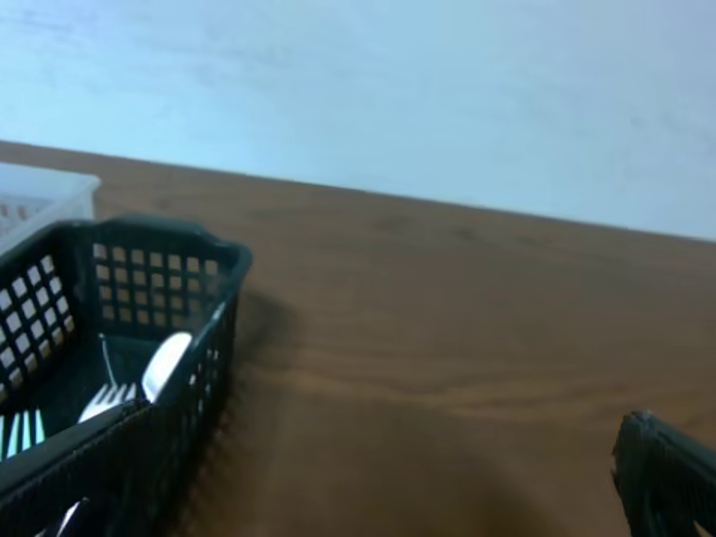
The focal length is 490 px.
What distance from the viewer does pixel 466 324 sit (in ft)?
1.324

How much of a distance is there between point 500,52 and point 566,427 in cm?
39.5

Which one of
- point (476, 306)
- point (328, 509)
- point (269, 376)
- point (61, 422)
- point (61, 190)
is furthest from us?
point (476, 306)

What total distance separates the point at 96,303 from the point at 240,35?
1.130ft

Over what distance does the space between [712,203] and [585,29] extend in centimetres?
28.3

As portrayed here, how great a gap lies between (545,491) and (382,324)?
6.68 inches

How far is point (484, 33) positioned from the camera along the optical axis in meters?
0.507

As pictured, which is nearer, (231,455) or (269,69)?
(231,455)

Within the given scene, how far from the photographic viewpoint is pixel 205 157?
609 millimetres

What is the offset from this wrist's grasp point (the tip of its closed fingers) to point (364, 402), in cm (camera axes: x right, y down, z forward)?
(0.0, 5.4, 22.6)

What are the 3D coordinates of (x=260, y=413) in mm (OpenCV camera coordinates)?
(-60, 90, 304)

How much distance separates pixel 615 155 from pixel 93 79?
0.621 m

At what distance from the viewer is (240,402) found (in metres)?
0.311

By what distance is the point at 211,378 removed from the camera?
0.923ft

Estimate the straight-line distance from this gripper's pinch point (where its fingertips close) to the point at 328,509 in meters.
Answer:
0.187

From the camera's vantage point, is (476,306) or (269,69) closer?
(476,306)

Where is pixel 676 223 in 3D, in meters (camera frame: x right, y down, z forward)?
(0.413, -0.059, 0.601)

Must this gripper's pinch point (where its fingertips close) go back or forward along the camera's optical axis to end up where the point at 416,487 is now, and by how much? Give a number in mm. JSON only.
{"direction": "forward", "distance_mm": 176}

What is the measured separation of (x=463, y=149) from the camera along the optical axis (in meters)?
0.576

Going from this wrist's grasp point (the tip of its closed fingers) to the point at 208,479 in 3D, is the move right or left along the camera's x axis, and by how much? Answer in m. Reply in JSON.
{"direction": "left", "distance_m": 0.085}

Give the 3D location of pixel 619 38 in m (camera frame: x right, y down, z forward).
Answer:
(0.280, -0.246, 0.497)

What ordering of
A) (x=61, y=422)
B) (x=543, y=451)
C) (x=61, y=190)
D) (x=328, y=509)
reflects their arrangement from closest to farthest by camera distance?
(x=328, y=509), (x=61, y=422), (x=543, y=451), (x=61, y=190)

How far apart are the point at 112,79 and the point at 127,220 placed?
0.353m

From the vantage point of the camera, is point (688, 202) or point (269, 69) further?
point (688, 202)

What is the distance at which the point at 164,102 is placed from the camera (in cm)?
57.7

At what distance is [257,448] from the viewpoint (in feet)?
0.929

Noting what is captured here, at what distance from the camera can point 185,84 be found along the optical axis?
564mm
